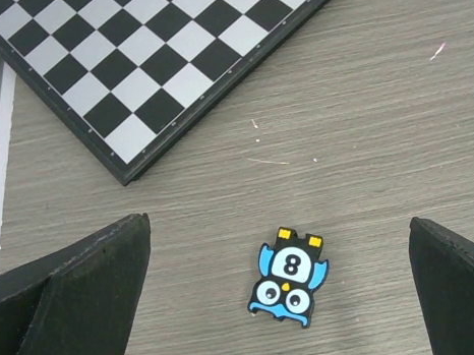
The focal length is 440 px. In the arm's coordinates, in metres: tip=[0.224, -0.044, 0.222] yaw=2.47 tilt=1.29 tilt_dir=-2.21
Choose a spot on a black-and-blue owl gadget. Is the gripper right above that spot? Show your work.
Black-and-blue owl gadget: at (293, 271)
Going straight down, the gripper lands at: (308, 299)
Gap right in the picture ≈ -0.012 m
Gap up in the picture ≈ 0.021 m
Picture right, in the arm's axes = (cos(yaw), sin(yaw)) = (cos(2.47), sin(2.47)) = (-0.783, 0.622)
Picture up, in the arm's axes = (-sin(yaw), cos(yaw)) = (-0.622, -0.783)
Move = gap right · picture right + gap up · picture up = -0.012 · (-0.783, 0.622) + 0.021 · (-0.622, -0.783) = (-0.004, -0.024) m
Target = tip + move = (0.224, -0.044) + (-0.004, -0.024) = (0.220, -0.068) m
Distance to move = √((-0.004)² + (-0.024)²) = 0.024 m
Lined up (within 0.02 m)? 0.024 ≥ 0.02, so no
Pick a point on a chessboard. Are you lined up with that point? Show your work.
Chessboard: at (137, 13)
Going straight down, the gripper lands at: (308, 299)
Gap right in the picture ≈ -0.166 m
Gap up in the picture ≈ 0.279 m
Picture right, in the arm's axes = (cos(yaw), sin(yaw)) = (cos(2.47), sin(2.47)) = (-0.783, 0.622)
Picture up, in the arm's axes = (-sin(yaw), cos(yaw)) = (-0.622, -0.783)
Move = gap right · picture right + gap up · picture up = -0.166 · (-0.783, 0.622) + 0.279 · (-0.622, -0.783) = (-0.044, -0.322) m
Target = tip + move = (0.224, -0.044) + (-0.044, -0.322) = (0.180, -0.366) m
Distance to move = √((-0.044)² + (-0.322)²) = 0.325 m
Lined up (within 0.02 m)? 0.325 ≥ 0.02, so no
